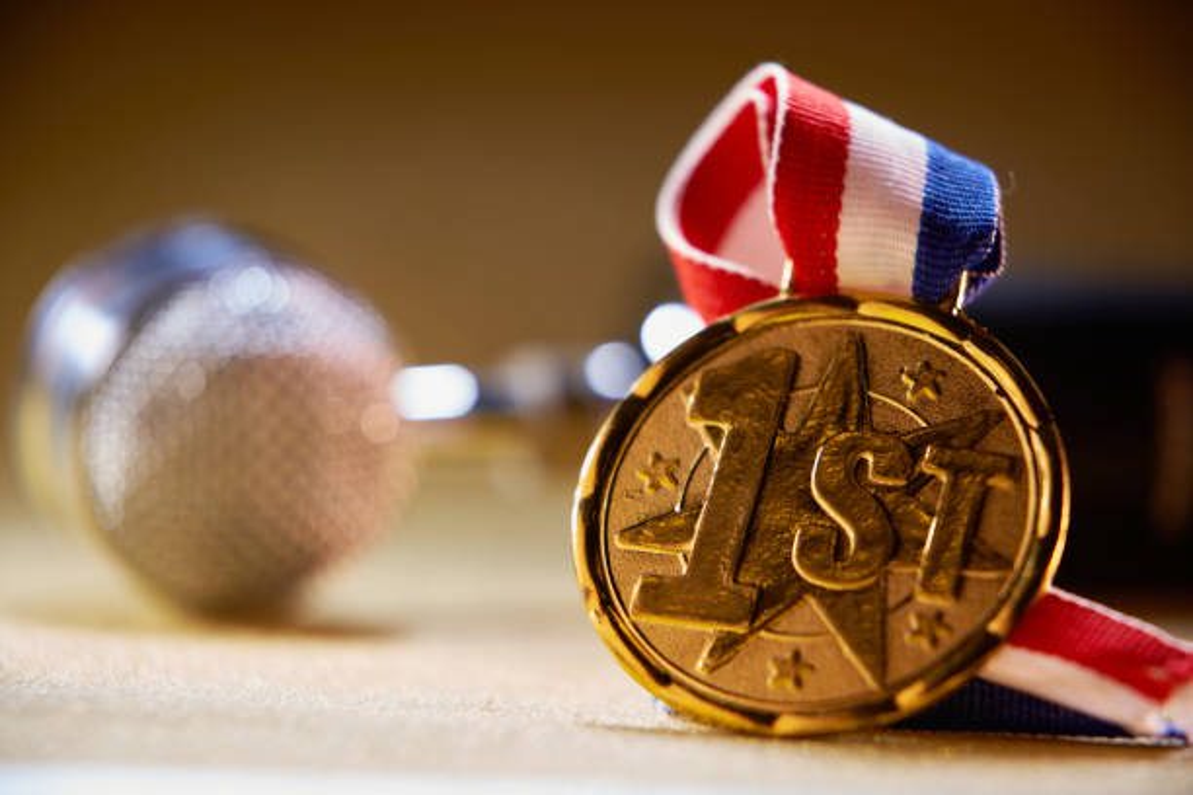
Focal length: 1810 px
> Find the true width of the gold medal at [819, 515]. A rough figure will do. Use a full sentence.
For the gold medal at [819, 515], the width is 49 millimetres.
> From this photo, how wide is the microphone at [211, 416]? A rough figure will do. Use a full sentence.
The microphone at [211, 416] measures 56 millimetres across.
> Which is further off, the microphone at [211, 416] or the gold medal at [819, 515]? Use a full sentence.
Depth comparison of the microphone at [211, 416] and the gold medal at [819, 515]: the farther is the microphone.
